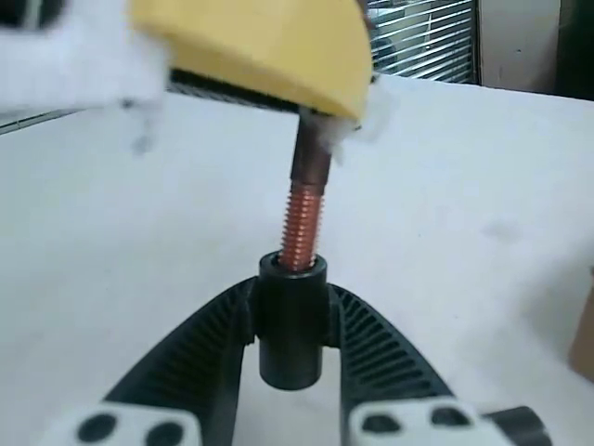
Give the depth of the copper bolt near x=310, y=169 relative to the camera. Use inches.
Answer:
4in.
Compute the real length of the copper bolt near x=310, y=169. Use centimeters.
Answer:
4cm.
